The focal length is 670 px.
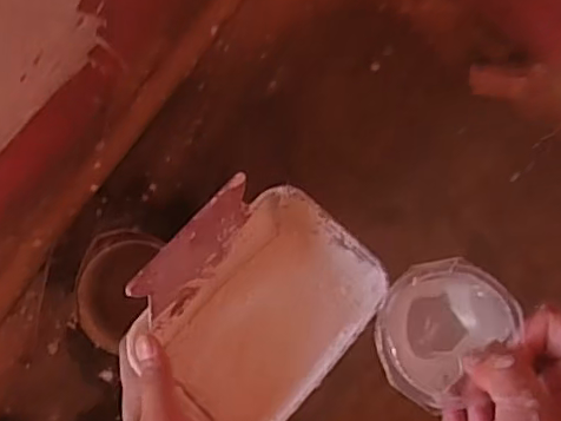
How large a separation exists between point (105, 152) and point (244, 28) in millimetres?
347

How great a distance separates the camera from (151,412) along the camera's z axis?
1.373ft

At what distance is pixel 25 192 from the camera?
1.13m

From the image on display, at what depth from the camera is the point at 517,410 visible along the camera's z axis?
0.31 meters

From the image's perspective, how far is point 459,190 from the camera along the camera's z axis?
1249mm

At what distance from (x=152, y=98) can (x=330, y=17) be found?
36.8 cm

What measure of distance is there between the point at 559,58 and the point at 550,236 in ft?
1.11

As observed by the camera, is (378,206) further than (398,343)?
Yes

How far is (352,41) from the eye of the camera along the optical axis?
49.80 inches

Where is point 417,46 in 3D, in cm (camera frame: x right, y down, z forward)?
(25.7, -30.7, 125.6)

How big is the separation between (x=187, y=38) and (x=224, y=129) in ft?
0.59

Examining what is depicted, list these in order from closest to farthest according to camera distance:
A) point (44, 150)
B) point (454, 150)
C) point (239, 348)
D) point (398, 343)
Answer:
point (398, 343)
point (239, 348)
point (44, 150)
point (454, 150)

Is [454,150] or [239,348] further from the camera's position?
[454,150]

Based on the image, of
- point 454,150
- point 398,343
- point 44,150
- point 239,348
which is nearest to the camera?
point 398,343

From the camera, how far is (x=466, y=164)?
4.104 ft

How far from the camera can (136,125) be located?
1.22 m

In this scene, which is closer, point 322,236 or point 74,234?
point 322,236

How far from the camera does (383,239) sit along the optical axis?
127.1 centimetres

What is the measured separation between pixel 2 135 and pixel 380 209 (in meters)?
0.68

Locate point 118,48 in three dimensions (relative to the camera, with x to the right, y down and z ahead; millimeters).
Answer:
(-282, -281, 1156)

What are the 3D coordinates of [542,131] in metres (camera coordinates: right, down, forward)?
(0.502, -0.151, 1.288)

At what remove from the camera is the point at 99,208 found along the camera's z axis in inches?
47.61

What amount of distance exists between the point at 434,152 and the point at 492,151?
111 millimetres
